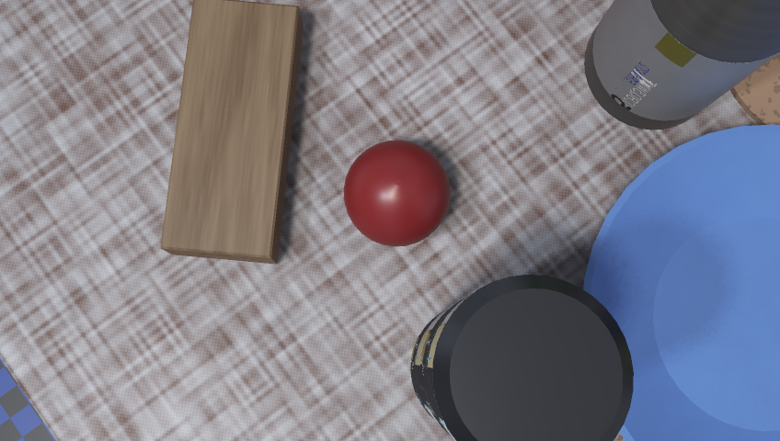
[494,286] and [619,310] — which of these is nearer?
[494,286]

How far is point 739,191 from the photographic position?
0.355 meters

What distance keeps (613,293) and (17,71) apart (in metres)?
0.270

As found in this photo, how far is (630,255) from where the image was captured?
34.5cm

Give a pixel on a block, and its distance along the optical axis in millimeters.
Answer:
(234, 131), 340 millimeters

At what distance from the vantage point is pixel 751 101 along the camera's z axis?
0.367 meters

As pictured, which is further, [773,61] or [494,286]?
[773,61]

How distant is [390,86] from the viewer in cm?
36.9

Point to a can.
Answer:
(524, 365)

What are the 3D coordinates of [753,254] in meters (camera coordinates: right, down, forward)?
(0.153, 0.015, 0.356)

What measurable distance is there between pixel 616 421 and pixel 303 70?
21.4 centimetres

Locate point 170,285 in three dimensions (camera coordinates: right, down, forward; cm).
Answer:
(-9.2, 2.7, 35.3)

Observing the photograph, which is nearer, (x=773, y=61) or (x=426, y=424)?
(x=426, y=424)

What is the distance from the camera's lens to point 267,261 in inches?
13.63

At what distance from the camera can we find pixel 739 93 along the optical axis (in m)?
0.368

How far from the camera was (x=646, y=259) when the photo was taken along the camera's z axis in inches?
13.78

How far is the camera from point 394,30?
373 millimetres

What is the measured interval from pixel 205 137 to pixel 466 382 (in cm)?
17.1

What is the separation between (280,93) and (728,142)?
0.184 metres
